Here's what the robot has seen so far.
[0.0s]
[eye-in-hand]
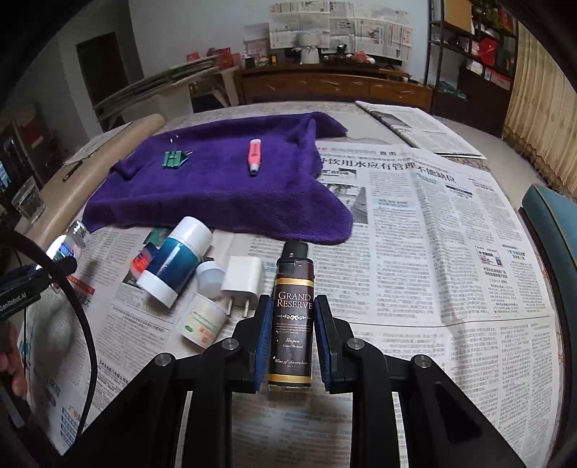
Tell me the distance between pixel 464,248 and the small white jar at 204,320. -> ~9.3 in
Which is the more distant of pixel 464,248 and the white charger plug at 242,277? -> pixel 464,248
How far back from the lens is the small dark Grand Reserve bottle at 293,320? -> ~4.5 in
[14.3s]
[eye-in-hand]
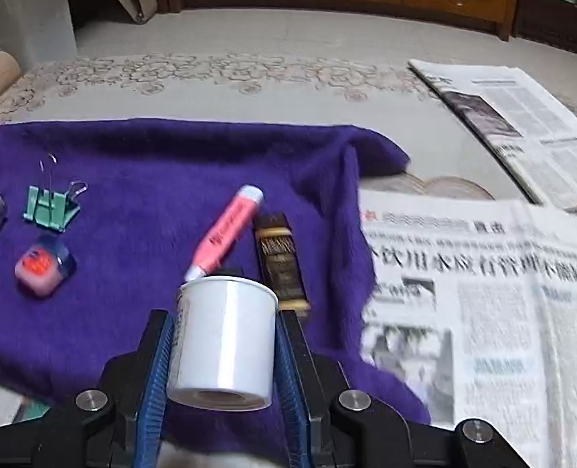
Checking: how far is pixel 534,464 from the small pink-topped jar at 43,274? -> ~12.1 in
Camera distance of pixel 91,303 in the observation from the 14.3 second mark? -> ~8.9 in
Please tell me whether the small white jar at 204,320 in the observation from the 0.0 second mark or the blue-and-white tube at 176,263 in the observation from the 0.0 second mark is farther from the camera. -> the blue-and-white tube
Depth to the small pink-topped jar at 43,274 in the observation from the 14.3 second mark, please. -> ~8.7 in
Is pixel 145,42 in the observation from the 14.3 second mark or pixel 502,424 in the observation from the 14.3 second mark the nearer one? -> pixel 502,424 in the observation from the 14.3 second mark
